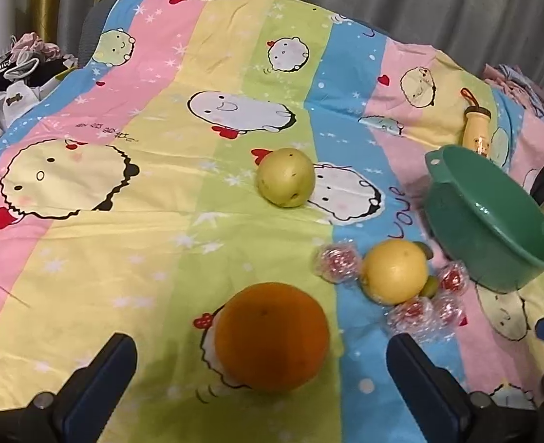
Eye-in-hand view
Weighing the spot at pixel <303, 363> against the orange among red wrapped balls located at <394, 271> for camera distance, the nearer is the spot at pixel <303, 363>.
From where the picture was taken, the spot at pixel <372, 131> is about 0.514 meters away.
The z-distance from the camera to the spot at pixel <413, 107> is 0.538 meters.
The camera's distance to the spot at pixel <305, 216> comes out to 0.286 meters.
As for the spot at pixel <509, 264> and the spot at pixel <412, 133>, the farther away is the spot at pixel <412, 133>.
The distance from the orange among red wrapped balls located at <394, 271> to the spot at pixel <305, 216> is 0.108 meters.
